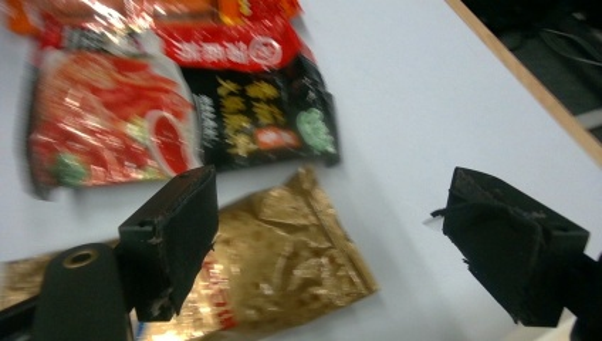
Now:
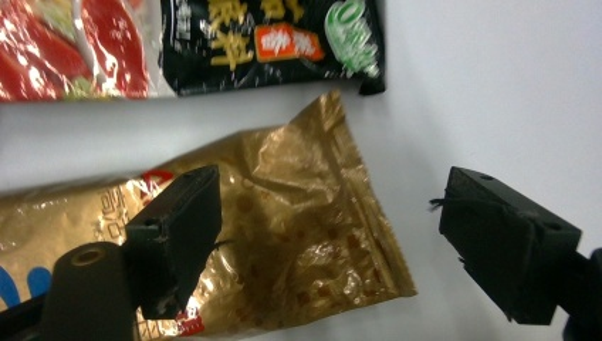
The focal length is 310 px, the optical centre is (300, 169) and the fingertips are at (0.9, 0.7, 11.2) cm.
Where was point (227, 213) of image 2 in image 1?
[246, 243]
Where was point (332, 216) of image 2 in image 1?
[316, 242]
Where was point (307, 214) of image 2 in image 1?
[298, 241]
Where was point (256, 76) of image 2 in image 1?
[258, 158]
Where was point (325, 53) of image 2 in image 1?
[301, 142]
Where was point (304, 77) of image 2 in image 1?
[289, 157]
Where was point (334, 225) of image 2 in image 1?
[317, 247]
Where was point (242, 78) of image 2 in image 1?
[249, 160]
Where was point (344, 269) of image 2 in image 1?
[326, 278]
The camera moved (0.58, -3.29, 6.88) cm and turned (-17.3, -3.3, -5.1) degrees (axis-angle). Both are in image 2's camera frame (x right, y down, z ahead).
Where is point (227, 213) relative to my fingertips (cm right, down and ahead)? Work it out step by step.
In image 1: (246, 243)
Lens distortion: small
With the camera's turn undone = (246, 243) rotated by (17.3, 3.3, 5.1) degrees = (263, 144)
Disparity in y = 144 - 213 = -69 px
Pixels from centre = 144 - 169 = -25 px
Depth = (focal length × move down - pixels from centre × move ahead) / disparity = (310 × (-3.29) - (-25) × 6.88) / (-69) = (-1019.9 - (-172)) / (-69) = -847.9 / (-69) = 12.3 cm
Right of the camera = (x - centre x) × depth / focal length = (227 - 300) × 12.3 / 310 = -2.9 cm
Down from the camera = (y - centre y) × depth / focal length = (213 - 169) × 12.3 / 310 = 1.7 cm
Offset = (right, down, depth) - fingertips = (-2.9, 1.7, 12.3) - (0.9, 0.7, 11.2) = (-3.8, 1.0, 1.1) cm
If I closed now, would that point be between the fingertips? maybe
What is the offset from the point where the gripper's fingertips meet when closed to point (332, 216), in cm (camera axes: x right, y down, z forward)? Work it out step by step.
In image 1: (316, 242)
Lens distortion: small
With the camera's turn undone = (316, 242) rotated by (17.3, 3.3, 5.1) degrees = (331, 149)
Disparity in y = 149 - 216 = -67 px
Pixels from centre = 149 - 169 = -20 px
Depth = (focal length × move down - pixels from centre × move ahead) / disparity = (310 × (-3.29) - (-20) × 6.88) / (-67) = (-1019.9 - (-137.6)) / (-67) = -882.3 / (-67) = 13.2 cm
Right of the camera = (x - centre x) × depth / focal length = (332 - 300) × 13.2 / 310 = 1.4 cm
Down from the camera = (y - centre y) × depth / focal length = (216 - 169) × 13.2 / 310 = 2.0 cm
Offset = (right, down, depth) - fingertips = (1.4, 2.0, 13.2) - (0.9, 0.7, 11.2) = (0.5, 1.3, 2.0) cm
If I closed now, would that point be between the fingertips? no
